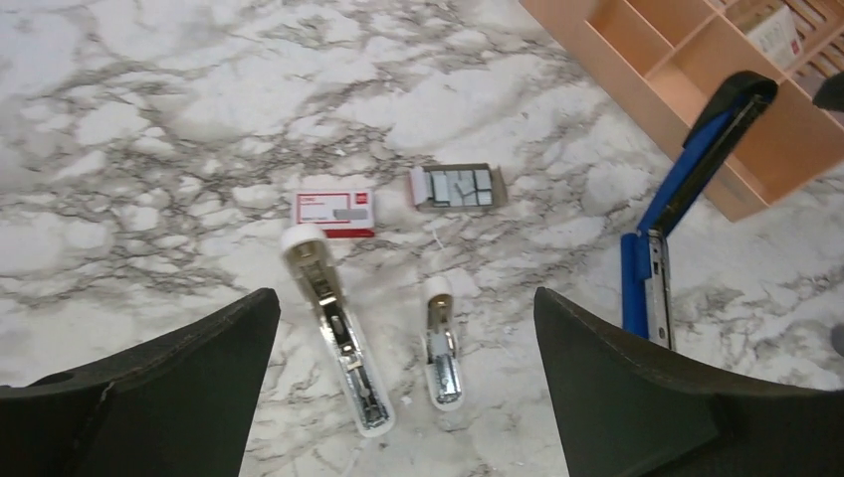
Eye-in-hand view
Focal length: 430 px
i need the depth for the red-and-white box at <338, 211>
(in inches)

About 14.2 in.

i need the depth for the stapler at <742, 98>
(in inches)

About 11.2 in.

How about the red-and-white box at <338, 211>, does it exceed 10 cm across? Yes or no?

No

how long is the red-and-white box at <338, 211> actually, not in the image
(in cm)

I make the red-and-white box at <338, 211> about 6.7 cm.

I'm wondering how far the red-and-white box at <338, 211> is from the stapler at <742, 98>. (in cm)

The distance is about 30.2 cm.

